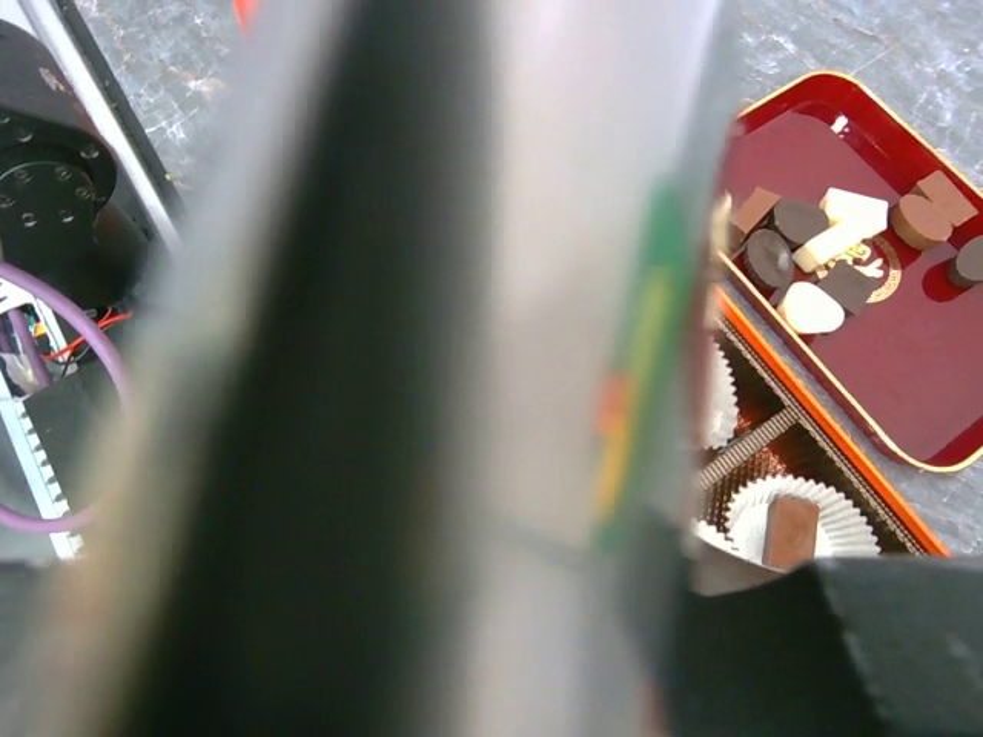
After giving the photo a quarter turn to the right, is the gripper below or above the white paper cup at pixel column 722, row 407? Answer: Above.
If the gripper and the white paper cup were listed in the camera's left-to-right order, would the white paper cup come first? Answer: No.
